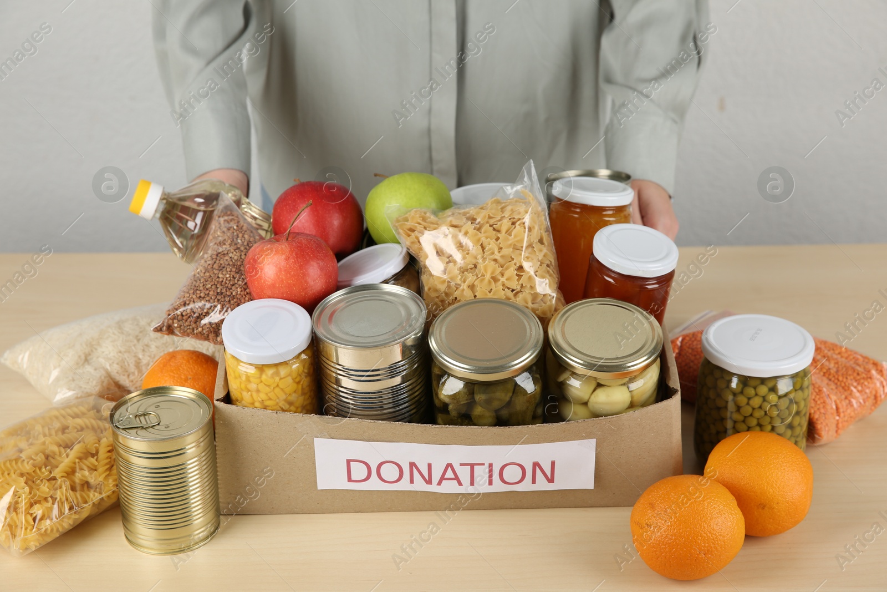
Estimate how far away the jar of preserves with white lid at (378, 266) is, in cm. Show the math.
Opposite edges: (338, 264), (418, 269)
True span: about 9.3 cm
Apparent span = sqrt((418 - 338)^2 + (269 - 264)^2) = 80 px
Focal length: about 700 px
Depth = focal length * true span / apparent span = 700 * 9.3 / 80 = 81.4 cm
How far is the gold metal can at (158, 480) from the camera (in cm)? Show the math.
Opposite edges: (160, 385), (173, 554)
True span: about 16.1 cm
Apparent span = sqrt((173 - 160)^2 + (554 - 385)^2) = 169 px
Depth = focal length * true span / apparent span = 700 * 16.1 / 169 = 66.7 cm
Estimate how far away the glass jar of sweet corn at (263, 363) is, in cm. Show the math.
Opposite edges: (270, 298), (270, 410)
True span: about 10.8 cm
Apparent span = 410 - 298 = 112 px
Depth = focal length * true span / apparent span = 700 * 10.8 / 112 = 67.5 cm
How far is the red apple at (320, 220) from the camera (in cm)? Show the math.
Opposite edges: (272, 220), (364, 220)
True span: about 11.3 cm
Apparent span = 364 - 272 = 92 px
Depth = focal length * true span / apparent span = 700 * 11.3 / 92 = 86.0 cm
